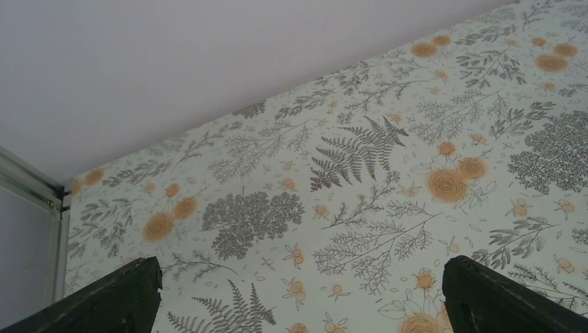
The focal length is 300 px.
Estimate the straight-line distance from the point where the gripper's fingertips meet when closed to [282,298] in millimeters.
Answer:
243

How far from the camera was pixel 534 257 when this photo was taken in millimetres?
299

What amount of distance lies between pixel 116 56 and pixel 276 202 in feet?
0.890

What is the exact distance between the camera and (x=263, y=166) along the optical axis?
417mm

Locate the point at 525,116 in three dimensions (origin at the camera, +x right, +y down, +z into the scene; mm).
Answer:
(308, -65, 397)

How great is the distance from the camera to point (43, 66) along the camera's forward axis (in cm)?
35.1

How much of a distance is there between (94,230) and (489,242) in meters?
0.482

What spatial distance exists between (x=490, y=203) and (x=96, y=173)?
0.544 meters

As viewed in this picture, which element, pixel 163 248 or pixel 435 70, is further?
pixel 435 70

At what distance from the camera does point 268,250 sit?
0.347 meters

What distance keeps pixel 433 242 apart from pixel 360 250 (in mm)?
79

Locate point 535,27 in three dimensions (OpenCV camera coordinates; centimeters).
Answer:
(40.1, -23.0, 49.5)

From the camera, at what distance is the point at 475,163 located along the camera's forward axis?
14.55 inches

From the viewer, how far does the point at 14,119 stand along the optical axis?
1.255 feet

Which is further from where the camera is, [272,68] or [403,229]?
[272,68]

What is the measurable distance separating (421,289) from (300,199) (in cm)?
16.6

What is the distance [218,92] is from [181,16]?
12.4 cm

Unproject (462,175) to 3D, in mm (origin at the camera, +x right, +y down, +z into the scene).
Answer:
(203, 12, 363)

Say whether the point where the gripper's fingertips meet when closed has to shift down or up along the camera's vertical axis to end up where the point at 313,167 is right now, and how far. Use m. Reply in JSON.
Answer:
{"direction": "up", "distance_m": 0.032}

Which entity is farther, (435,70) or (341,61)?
(341,61)

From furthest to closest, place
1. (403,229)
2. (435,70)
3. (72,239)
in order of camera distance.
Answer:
(435,70) → (72,239) → (403,229)

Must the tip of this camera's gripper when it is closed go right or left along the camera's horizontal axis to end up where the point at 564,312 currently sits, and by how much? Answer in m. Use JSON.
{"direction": "right", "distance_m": 0.051}

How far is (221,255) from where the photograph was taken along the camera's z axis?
1.154 ft

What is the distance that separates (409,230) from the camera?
334 millimetres

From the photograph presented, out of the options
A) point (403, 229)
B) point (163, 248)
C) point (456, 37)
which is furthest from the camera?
point (456, 37)

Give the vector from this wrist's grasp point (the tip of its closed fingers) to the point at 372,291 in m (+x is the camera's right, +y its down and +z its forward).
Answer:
(0.077, 0.094, 0.209)

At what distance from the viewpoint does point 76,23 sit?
33.1 centimetres
